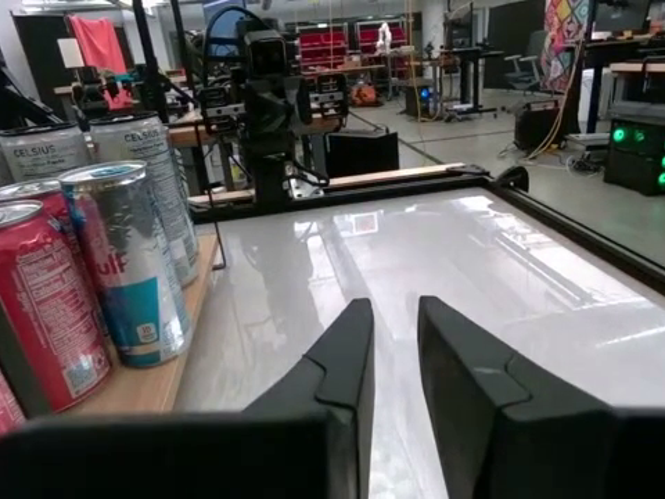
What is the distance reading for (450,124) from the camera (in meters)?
4.31

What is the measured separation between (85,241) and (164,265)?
0.163 feet

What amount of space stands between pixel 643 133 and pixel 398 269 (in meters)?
2.79

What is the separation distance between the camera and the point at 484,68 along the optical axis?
450.8 centimetres

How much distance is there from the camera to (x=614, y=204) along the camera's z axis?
2.58m

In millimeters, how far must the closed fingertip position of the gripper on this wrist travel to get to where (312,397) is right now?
50

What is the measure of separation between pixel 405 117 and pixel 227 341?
4.58 metres

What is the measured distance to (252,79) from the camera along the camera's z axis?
550 mm

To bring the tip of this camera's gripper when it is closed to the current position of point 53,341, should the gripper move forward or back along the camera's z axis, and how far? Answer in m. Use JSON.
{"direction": "forward", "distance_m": 0.157}

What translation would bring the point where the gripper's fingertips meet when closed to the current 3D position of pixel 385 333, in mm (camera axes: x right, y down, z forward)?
(33, 56, 289)

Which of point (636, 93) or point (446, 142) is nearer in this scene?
point (636, 93)

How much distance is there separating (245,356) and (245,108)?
0.32m

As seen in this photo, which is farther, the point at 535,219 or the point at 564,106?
the point at 564,106

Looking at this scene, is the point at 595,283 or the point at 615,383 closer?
the point at 615,383

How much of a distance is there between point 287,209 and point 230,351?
363 mm

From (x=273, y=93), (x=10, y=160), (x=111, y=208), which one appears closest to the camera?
(x=111, y=208)

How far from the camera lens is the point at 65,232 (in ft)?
0.92

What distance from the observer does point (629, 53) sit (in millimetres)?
2835

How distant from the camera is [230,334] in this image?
424 millimetres

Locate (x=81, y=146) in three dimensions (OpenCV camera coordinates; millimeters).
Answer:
(-200, -83, 363)

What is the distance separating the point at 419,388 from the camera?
330 mm

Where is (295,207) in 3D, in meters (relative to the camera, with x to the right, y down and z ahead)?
(-0.059, -0.069, 0.730)

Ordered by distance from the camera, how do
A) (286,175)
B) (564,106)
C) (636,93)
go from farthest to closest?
1. (564,106)
2. (636,93)
3. (286,175)

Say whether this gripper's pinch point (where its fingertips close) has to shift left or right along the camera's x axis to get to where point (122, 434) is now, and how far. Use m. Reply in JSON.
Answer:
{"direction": "left", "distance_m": 0.031}

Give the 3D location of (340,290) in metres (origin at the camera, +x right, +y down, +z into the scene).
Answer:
(0.009, 0.043, 0.476)

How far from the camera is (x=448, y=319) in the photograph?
94mm

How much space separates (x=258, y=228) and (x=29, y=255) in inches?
16.96
